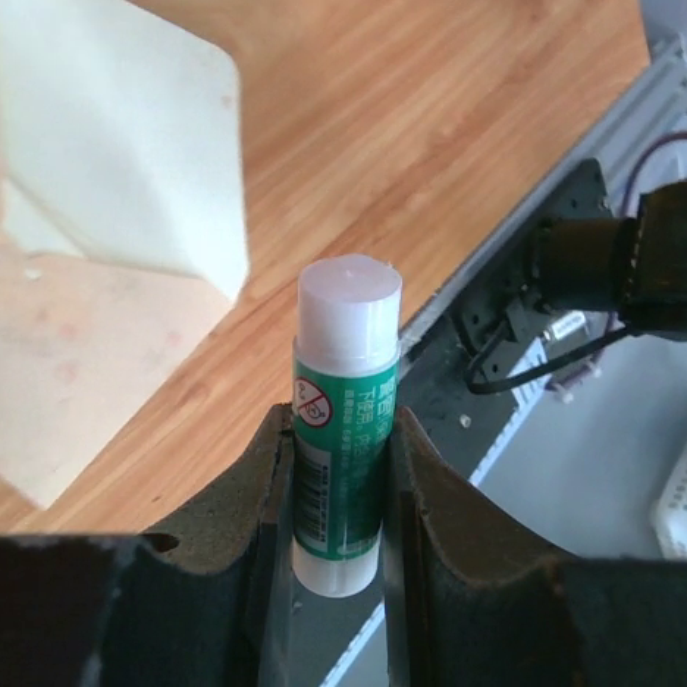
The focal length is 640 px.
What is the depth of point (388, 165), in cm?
34.8
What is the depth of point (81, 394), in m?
0.24
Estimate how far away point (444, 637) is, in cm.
6.7
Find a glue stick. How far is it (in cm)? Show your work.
Location: (348, 284)
Endpoints: (293, 424), (389, 428)
Size in pixels = √((389 − 293)² + (428 − 424)²) = 96 px
Actual size ≈ 1.7 cm
Distance = focal length × actual size / size in pixels = 640 × 1.7 / 96 = 11.3 cm
